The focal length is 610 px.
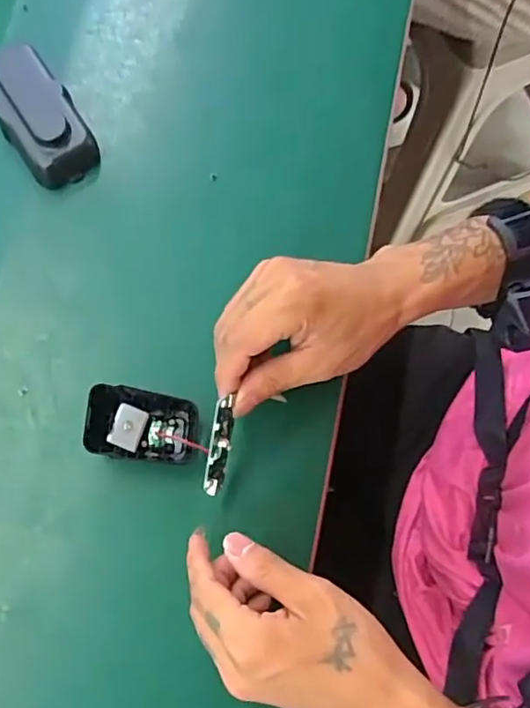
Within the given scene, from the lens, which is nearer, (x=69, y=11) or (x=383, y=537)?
(x=69, y=11)

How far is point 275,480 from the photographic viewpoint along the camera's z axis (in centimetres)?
39.2

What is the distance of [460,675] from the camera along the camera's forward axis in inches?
18.36

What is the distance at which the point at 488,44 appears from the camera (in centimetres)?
81.8

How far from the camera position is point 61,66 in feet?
1.552

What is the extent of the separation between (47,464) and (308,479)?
0.560ft

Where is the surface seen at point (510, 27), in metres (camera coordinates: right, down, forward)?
(0.289, -0.380, 0.813)

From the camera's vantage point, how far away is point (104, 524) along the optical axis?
0.375 metres

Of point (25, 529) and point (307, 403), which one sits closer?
point (25, 529)

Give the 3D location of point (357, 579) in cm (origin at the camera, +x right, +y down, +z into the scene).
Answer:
(8.4, 20.6, 53.6)

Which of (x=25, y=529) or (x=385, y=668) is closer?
(x=385, y=668)

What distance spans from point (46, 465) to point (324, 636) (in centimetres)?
20.5

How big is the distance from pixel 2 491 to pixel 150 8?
380 mm

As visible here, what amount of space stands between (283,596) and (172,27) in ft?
1.407

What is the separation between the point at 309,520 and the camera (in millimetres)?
383

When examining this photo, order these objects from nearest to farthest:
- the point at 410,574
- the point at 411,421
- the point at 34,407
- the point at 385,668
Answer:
the point at 385,668
the point at 34,407
the point at 410,574
the point at 411,421

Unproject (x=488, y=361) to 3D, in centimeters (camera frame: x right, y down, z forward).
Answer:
(20.4, 1.1, 58.2)

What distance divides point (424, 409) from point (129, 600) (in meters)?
0.336

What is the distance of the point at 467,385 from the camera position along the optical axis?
1.868ft

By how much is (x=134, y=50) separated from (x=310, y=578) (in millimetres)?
409

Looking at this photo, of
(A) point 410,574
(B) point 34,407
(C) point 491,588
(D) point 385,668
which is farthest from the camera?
(A) point 410,574

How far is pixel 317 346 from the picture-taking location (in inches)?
14.04

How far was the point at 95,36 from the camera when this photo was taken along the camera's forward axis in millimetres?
492
